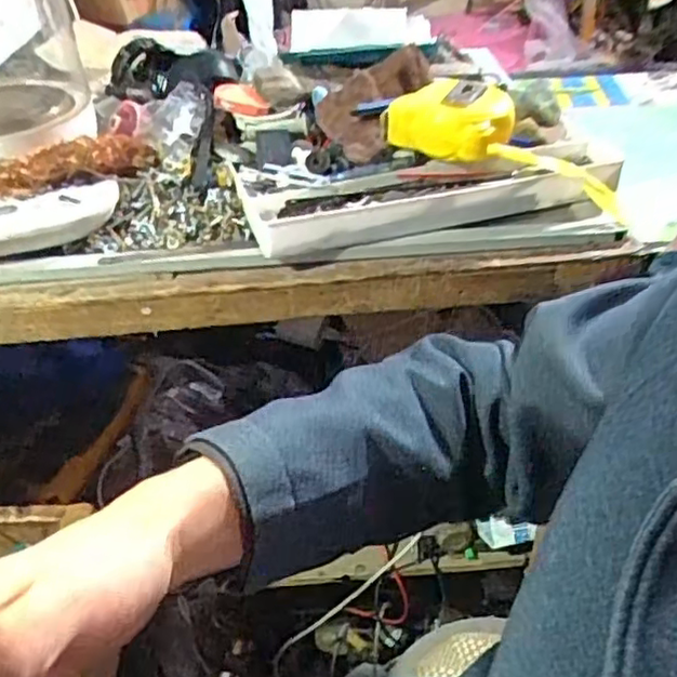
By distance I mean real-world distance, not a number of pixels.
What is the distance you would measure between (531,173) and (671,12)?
2.074 m

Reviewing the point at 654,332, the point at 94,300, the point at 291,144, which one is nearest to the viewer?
the point at 654,332

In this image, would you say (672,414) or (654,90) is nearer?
(672,414)

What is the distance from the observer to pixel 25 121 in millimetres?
539

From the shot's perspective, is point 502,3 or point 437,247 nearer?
point 437,247

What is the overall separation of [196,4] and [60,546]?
6.258 feet

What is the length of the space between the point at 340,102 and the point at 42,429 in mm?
516

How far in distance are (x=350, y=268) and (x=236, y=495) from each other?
213 mm

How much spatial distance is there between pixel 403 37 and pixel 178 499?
1.876 ft

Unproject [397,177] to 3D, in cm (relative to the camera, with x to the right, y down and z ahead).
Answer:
(4.2, -11.5, 51.5)

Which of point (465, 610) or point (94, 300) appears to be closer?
point (94, 300)

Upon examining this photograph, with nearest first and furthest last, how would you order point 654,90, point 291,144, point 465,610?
point 291,144
point 465,610
point 654,90

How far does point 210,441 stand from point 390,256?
20.3cm

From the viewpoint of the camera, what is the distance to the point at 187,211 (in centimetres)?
52.2

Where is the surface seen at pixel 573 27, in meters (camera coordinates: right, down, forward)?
(0.685, -0.905, 2.091)

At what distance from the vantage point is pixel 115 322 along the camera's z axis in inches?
19.37

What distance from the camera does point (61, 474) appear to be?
0.836 metres

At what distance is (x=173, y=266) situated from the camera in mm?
489

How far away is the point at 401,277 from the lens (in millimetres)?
480

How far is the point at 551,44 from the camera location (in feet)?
7.038

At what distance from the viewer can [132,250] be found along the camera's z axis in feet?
1.653

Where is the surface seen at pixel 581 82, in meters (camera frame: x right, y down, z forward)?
(0.680, -0.717, 2.013)

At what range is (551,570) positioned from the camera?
279 mm
